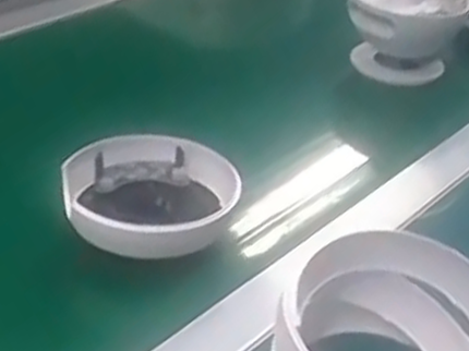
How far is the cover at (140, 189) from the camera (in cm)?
59.0
